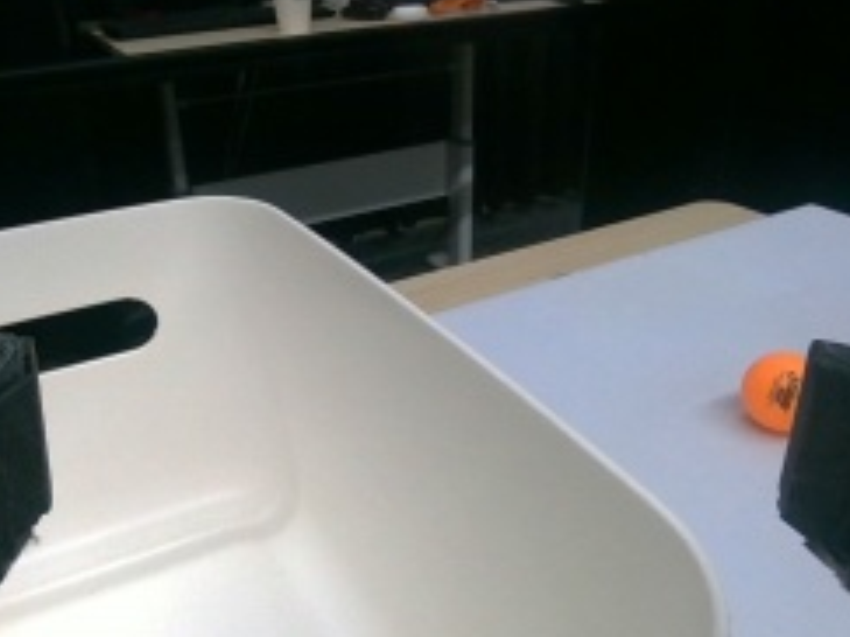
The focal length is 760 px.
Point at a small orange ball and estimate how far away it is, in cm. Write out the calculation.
Position in the image: (774, 376)
Opposite edges: (773, 355), (773, 432)
Size in pixels = 432 - 355 = 77 px
Actual size ≈ 3.9 cm
Distance from the camera = focal length · actual size / size in pixels = 760 · 3.9 / 77 = 38.5 cm
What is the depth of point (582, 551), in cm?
16.2
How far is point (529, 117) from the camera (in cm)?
245.9
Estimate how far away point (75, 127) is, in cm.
133.0
